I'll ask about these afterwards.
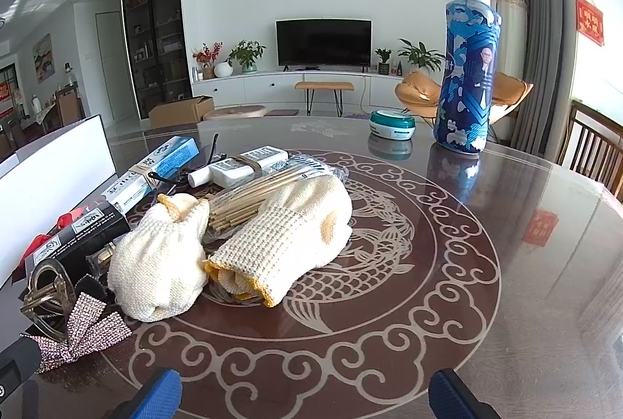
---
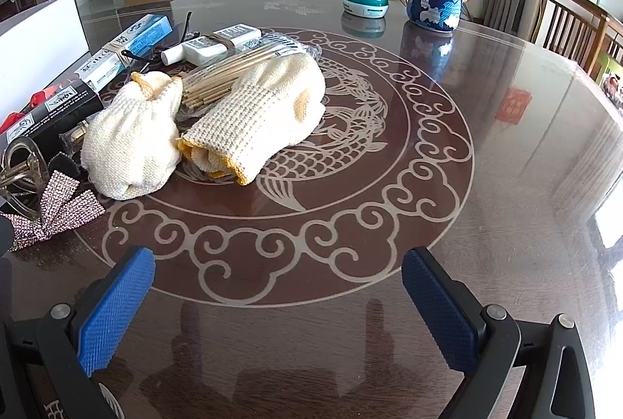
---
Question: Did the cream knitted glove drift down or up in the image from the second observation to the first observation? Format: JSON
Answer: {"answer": "down"}

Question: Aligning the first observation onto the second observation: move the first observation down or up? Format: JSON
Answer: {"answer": "up"}

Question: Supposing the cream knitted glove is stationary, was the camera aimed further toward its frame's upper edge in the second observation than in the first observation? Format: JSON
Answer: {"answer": "no"}

